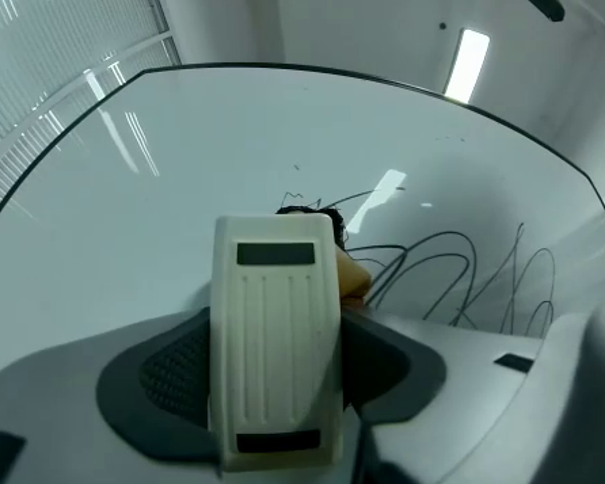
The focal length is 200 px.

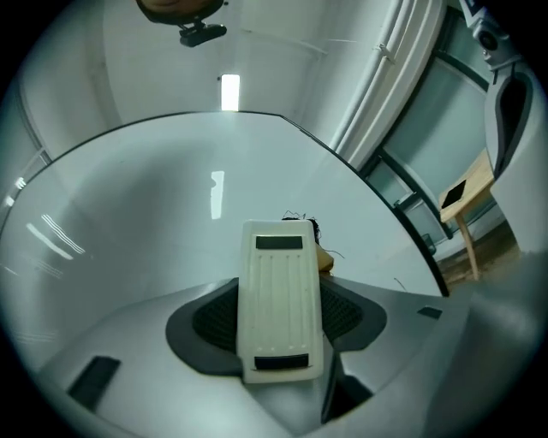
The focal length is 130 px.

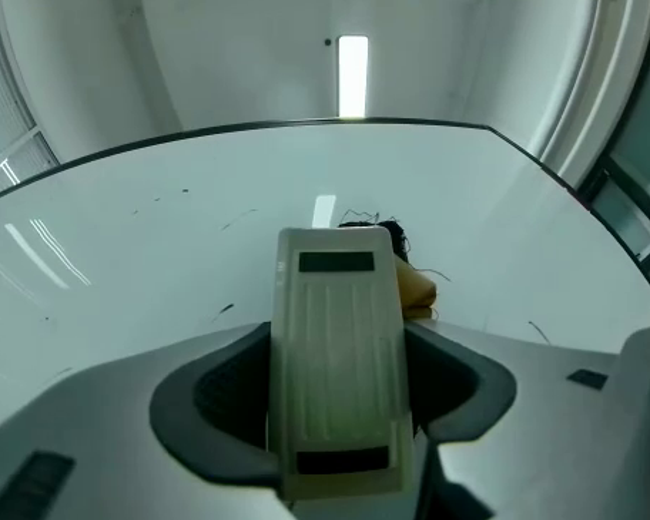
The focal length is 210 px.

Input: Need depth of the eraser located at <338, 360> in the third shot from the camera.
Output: Estimated at 0.091 m.
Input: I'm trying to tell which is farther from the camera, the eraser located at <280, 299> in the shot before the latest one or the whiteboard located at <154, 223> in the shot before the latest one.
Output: It would be the whiteboard.
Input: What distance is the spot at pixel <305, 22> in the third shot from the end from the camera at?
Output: The depth is 1.081 m.
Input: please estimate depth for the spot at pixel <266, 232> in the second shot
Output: I'd say 0.088 m.
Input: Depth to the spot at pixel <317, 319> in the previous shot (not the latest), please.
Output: I'd say 0.062 m.
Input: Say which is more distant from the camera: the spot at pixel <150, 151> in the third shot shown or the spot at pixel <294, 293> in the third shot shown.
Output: The spot at pixel <150, 151> in the third shot shown is deeper.
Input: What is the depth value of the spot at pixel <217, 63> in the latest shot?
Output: 1.071 m from the camera.
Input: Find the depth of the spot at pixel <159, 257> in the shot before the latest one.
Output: Approximately 0.094 m.
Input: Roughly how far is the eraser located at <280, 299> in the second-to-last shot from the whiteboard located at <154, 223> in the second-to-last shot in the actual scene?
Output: My estimate is 0.144 m.
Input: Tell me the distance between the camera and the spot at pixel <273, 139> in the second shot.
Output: I'd say 0.300 m.
